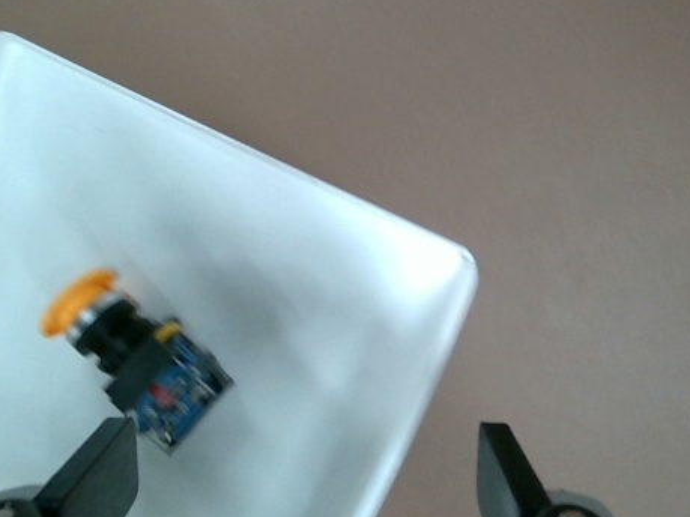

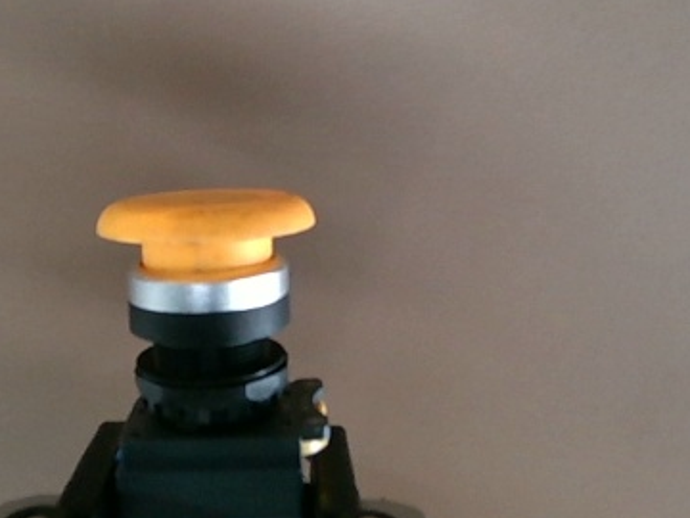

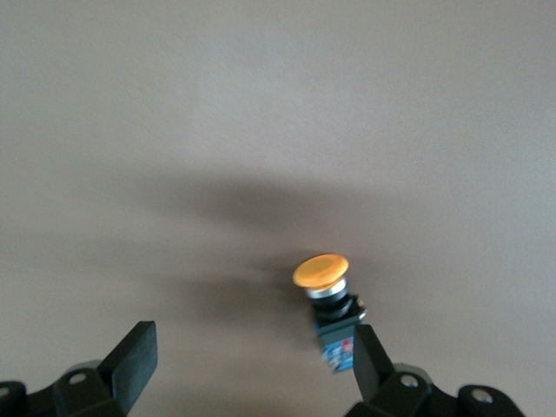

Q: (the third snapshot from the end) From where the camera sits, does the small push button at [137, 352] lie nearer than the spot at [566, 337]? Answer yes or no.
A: Yes
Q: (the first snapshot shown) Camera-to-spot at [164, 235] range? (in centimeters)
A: 28.3 cm
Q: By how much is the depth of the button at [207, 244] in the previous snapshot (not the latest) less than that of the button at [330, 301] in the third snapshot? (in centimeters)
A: 10.2 cm
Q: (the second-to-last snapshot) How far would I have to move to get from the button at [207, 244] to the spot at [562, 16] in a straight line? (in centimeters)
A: 22.5 cm
